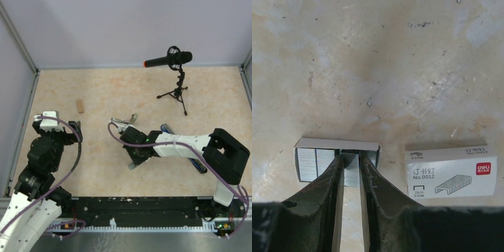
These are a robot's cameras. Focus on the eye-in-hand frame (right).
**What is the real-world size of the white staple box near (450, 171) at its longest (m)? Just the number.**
0.054

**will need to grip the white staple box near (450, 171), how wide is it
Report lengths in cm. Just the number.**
3.2

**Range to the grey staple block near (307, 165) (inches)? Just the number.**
6.0

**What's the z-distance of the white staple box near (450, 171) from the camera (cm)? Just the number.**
14.0

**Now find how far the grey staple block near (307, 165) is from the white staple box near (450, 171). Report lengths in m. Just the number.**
0.092

